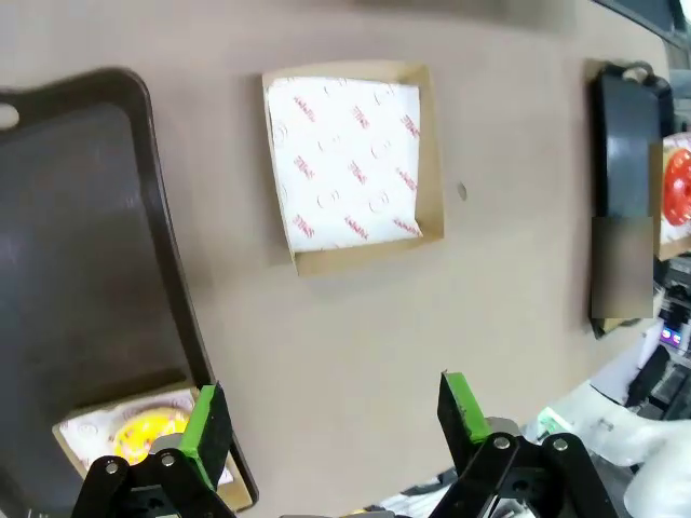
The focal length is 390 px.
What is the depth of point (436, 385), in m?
0.399
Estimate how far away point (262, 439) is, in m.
0.333
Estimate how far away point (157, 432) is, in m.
0.255
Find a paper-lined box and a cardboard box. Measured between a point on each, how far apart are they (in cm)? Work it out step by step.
Paper-lined box: at (384, 107), depth ≈ 29.8 cm
Cardboard box: at (310, 263), depth ≈ 29.5 cm
Difference in the image plane ≈ 13.9 cm
Depth difference = 29.8 - 29.5 = 0.3 cm
Total distance = √(difference in the image plane² + depth difference²) = √(13.9² + 0.3²) = 13.9 cm
